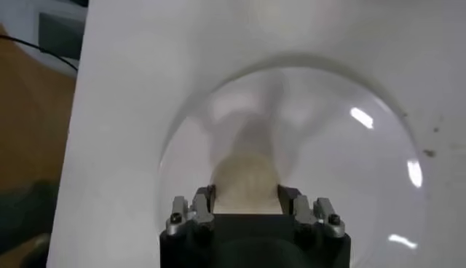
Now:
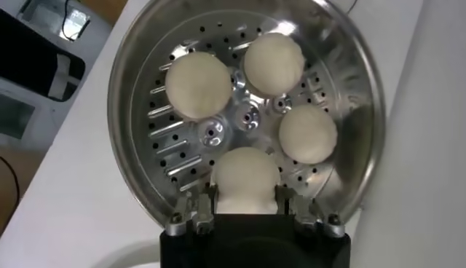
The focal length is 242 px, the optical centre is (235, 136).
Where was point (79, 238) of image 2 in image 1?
[167, 61]
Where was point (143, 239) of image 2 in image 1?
[249, 56]
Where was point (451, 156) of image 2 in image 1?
out of view
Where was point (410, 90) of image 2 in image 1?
out of view
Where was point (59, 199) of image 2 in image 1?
[130, 12]
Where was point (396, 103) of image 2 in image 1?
out of view
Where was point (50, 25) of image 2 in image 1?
out of view
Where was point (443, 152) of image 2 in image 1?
out of view
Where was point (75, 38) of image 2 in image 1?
out of view
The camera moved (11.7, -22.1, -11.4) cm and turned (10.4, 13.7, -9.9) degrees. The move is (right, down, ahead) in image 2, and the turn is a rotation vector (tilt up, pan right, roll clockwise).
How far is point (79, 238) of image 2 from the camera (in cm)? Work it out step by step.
Match in image 1: (167, 61)
Lens distortion: small
Without the rotation = (167, 61) rotated by (-10.4, -13.7, 9.9) degrees = (115, 86)
Parallax in y = 86 − 238 = -152 px
Pixels from centre = 86 − 136 = -50 px
Depth = (focal length × move down − pixels from centre × move ahead) ÷ parallax = (242 × (-22.1) − (-50) × (-11.4)) ÷ (-152) = (-5348.2 − 570) ÷ (-152) = -5918.2 ÷ (-152) = 38.9 cm
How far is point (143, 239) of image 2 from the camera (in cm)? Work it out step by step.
Match in image 1: (249, 56)
Lens distortion: small
Without the rotation = (249, 56) rotated by (-10.4, -13.7, 9.9) degrees = (201, 100)
Parallax in y = 100 − 239 = -139 px
Pixels from centre = 100 − 136 = -36 px
Depth = (focal length × move down − pixels from centre × move ahead) ÷ parallax = (242 × (-22.1) − (-36) × (-11.4)) ÷ (-139) = (-5348.2 − 410.4) ÷ (-139) = -5758.6 ÷ (-139) = 41.4 cm
